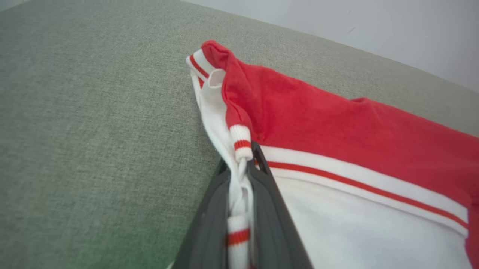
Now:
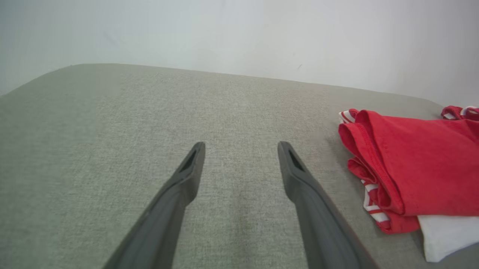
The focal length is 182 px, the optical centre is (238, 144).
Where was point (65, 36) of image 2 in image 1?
out of view
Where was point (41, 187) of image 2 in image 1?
[35, 155]
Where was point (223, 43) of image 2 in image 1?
out of view
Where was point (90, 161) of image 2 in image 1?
[109, 121]
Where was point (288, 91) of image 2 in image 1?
[355, 58]
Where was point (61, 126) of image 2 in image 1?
[65, 62]
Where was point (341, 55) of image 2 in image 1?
[406, 24]
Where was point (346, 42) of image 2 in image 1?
[416, 9]
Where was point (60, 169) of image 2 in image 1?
[63, 129]
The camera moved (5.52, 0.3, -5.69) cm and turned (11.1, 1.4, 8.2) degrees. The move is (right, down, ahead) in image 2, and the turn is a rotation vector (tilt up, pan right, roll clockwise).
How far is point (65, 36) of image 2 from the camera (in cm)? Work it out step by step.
Same point in image 1: out of view, so can't triangulate
Estimated depth ≈ 45.2 cm
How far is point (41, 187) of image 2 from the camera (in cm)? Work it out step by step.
Same point in image 1: (35, 155)
Lens distortion: too large to triangulate
Estimated depth ≈ 14.1 cm
